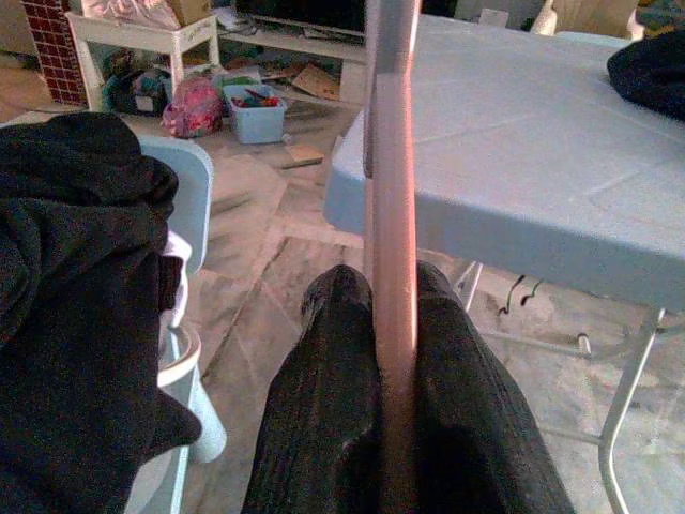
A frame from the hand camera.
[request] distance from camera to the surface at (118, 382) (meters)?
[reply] Somewhere near 0.277 m.
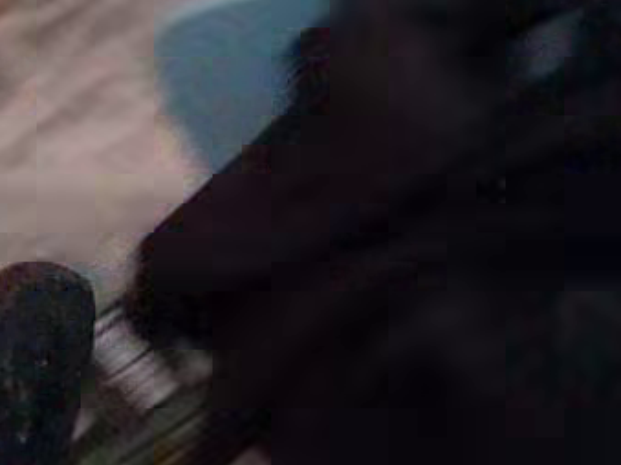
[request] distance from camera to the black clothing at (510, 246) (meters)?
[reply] Somewhere near 0.236 m.
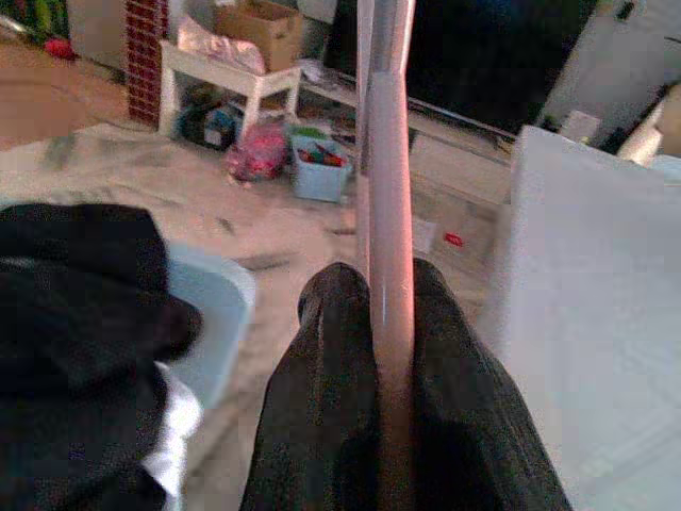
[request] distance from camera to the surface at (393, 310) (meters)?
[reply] Somewhere near 0.068 m.
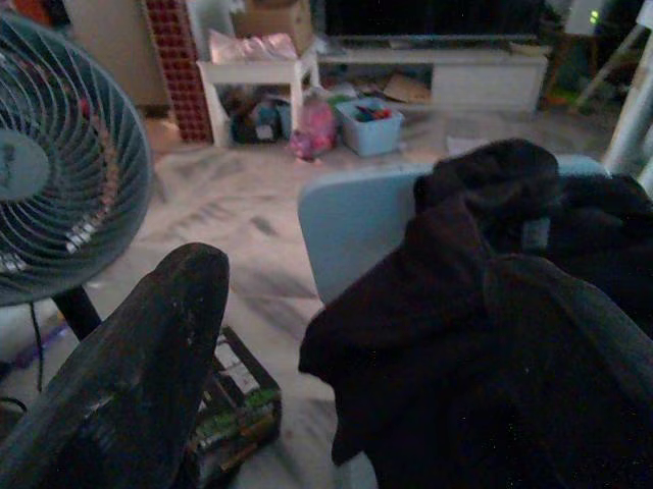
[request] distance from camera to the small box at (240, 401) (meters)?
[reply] Somewhere near 0.808 m.
